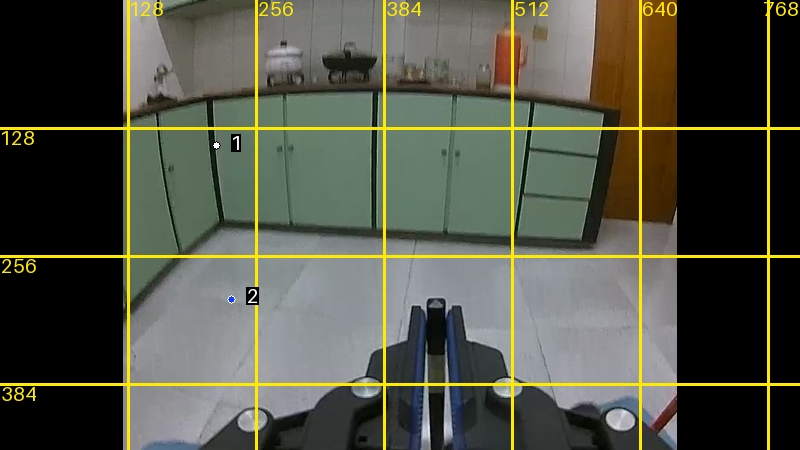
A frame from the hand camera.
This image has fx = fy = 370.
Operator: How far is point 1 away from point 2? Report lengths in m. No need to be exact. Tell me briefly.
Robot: Around 0.9 metres.
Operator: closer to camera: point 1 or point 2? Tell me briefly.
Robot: Looks like point 2.
